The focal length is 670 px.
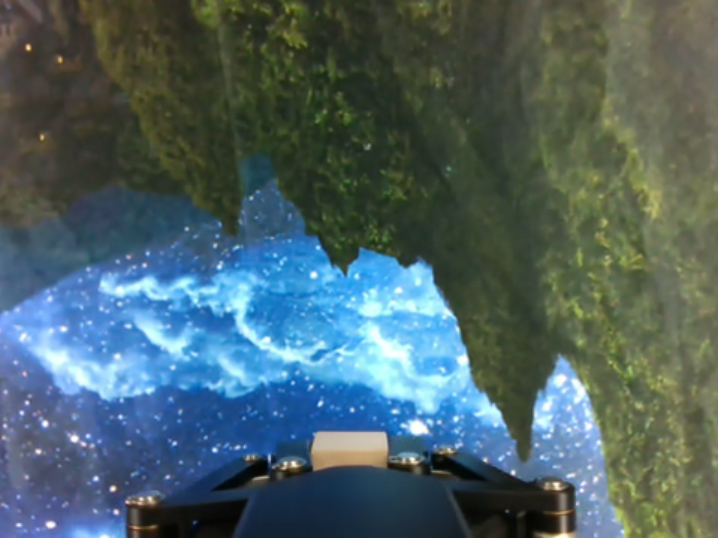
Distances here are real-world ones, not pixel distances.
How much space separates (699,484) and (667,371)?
4.8 centimetres

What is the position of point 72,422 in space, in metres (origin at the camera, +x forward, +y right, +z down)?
(0.285, -0.121, 0.065)

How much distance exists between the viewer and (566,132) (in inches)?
11.08

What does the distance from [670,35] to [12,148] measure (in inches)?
10.99

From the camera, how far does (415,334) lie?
0.282 m

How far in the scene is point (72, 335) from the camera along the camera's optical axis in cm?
28.6

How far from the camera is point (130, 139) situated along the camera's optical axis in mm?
287

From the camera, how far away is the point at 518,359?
28.1 centimetres

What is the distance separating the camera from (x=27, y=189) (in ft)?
0.944

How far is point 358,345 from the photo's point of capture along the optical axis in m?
0.283

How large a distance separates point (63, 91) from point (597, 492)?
28.0cm

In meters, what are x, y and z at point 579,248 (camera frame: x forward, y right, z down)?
(0.281, 0.091, -0.008)

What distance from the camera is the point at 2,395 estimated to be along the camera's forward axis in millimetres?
287

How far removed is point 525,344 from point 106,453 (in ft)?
0.597

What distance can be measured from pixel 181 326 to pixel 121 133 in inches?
3.37

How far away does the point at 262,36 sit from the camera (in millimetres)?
286

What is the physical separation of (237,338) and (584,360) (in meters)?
0.145

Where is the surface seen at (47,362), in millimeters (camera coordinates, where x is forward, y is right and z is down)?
(286, -132, 40)
